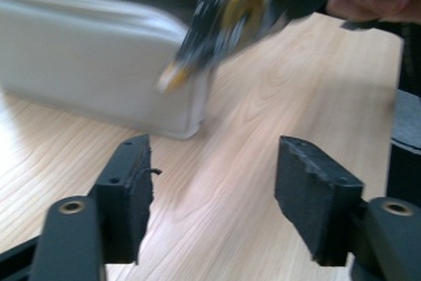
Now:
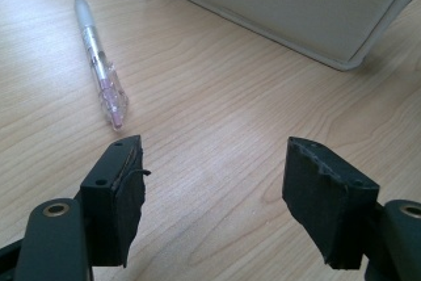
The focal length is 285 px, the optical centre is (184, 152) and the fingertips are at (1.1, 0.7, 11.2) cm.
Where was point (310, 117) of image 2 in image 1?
[161, 191]
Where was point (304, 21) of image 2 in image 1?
[139, 109]
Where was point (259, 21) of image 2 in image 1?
[104, 113]
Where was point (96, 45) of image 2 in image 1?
out of view
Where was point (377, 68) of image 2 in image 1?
[214, 129]
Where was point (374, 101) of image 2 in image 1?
[213, 161]
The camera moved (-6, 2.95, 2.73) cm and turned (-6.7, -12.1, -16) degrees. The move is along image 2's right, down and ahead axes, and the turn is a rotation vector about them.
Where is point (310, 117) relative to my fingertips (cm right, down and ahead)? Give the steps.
Same point in image 1: (161, 191)
Lens distortion: small
Corrected for the turn = (161, 191) rotated by (6.7, 12.1, 16) degrees = (215, 158)
Disparity in x = 215 - 310 = -95 px
Pixels from centre = 215 - 184 = 31 px
Depth = (focal length * move right - pixels from centre * move ahead) / disparity = (285 * (-6) - 31 * 2.73) / (-95) = (-1710 - 84.63) / (-95) = -1794.63 / (-95) = 18.9 cm
Right of the camera = (x - centre x) * depth / focal length = (310 - 184) * 18.9 / 285 = 8.4 cm
Down from the camera = (y - centre y) * depth / focal length = (117 - 152) * 18.9 / 285 = -2.3 cm
From the fingertips = (right, down, depth) - fingertips = (8.4, -2.3, 18.9) - (1.1, 0.7, 11.2) = (7.3, -3.0, 7.7) cm
Between the fingers? no
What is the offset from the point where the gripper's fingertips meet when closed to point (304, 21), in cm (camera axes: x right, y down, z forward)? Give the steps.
Same point in image 1: (139, 109)
Lens distortion: small
Corrected for the turn = (139, 109) rotated by (6.7, 12.1, 16) degrees = (217, 72)
Disparity in x = 217 - 304 = -87 px
Pixels from centre = 217 - 184 = 33 px
Depth = (focal length * move right - pixels from centre * move ahead) / disparity = (285 * (-6) - 33 * 2.73) / (-87) = (-1710 - 90.09) / (-87) = -1800.09 / (-87) = 20.7 cm
Right of the camera = (x - centre x) * depth / focal length = (304 - 184) * 20.7 / 285 = 8.7 cm
Down from the camera = (y - centre y) * depth / focal length = (21 - 152) * 20.7 / 285 = -9.5 cm
From the fingertips = (right, down, depth) - fingertips = (8.7, -9.5, 20.7) - (1.1, 0.7, 11.2) = (7.6, -10.2, 9.5) cm
Between the fingers? no
